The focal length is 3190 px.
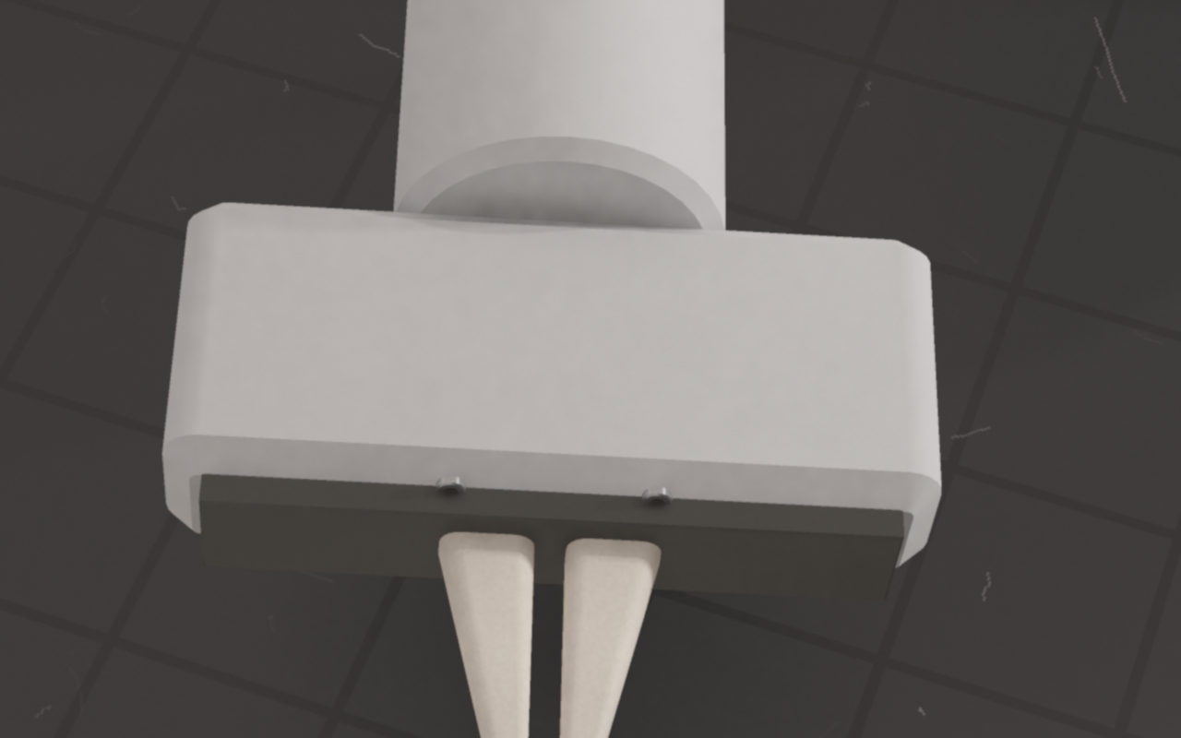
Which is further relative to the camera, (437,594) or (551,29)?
(437,594)

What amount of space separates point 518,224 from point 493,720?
0.300 ft

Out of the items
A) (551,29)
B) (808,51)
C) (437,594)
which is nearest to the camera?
(551,29)

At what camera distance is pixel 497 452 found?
52.5 cm

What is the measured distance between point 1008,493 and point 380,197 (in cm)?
17.9

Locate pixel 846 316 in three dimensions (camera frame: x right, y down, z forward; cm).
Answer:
(4.4, -0.9, 54.5)

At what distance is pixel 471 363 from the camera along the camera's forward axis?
1.753ft

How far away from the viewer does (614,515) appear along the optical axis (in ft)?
1.719

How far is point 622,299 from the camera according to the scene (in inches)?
21.41

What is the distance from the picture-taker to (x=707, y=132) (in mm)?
563

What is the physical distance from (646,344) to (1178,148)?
33.1cm

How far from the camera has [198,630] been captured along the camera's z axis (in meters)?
0.750

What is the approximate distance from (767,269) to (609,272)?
2.7cm

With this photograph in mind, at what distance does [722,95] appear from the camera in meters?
0.580

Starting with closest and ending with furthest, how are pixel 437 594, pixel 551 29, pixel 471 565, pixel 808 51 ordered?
1. pixel 471 565
2. pixel 551 29
3. pixel 437 594
4. pixel 808 51

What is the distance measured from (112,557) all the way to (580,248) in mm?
249

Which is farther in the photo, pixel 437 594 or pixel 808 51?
pixel 808 51

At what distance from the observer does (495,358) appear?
21.07 inches

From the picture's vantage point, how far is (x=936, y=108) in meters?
0.839

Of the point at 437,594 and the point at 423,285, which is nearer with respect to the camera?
the point at 423,285

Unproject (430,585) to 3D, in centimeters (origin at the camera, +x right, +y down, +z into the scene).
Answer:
(-3.8, 5.1, 75.7)

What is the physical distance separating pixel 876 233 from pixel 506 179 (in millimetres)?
282

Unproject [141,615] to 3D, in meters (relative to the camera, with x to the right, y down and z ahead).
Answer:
(-0.106, 0.058, 0.752)
